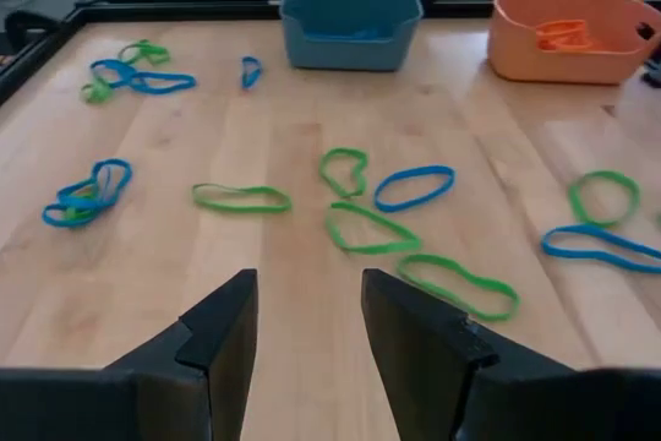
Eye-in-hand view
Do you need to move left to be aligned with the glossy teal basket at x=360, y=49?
no

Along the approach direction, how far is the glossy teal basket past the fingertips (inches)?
The remaining forward travel before the fingers are even with the glossy teal basket is 14.9 inches.

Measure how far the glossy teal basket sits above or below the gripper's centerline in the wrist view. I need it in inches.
In the end effector's frame, the glossy teal basket's up/down displacement from the approach line is 3.5 inches up.

